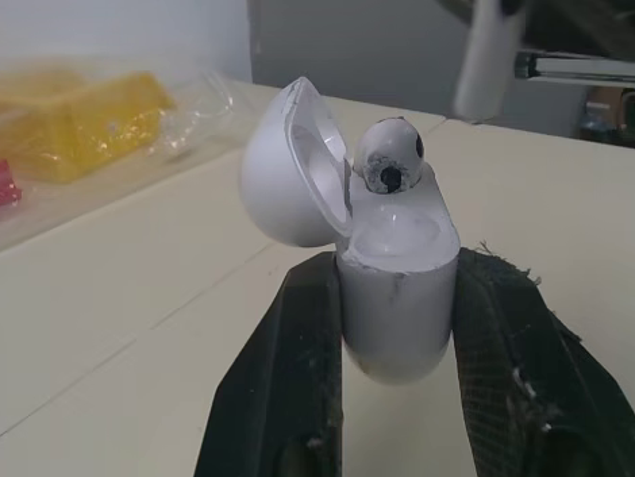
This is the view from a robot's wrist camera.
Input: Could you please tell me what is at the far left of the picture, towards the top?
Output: It is a clear plastic bag with something yellow inside.
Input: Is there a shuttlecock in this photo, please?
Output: No, there isn't.
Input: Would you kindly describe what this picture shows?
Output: Dark gripper fingers hold a glossy white case with its lid open above a pale tabletop, with a clear plastic bag in the background.
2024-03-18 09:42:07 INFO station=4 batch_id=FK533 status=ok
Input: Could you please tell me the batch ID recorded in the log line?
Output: The batch ID is FK533.
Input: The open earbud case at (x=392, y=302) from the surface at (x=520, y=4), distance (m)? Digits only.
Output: 0.045
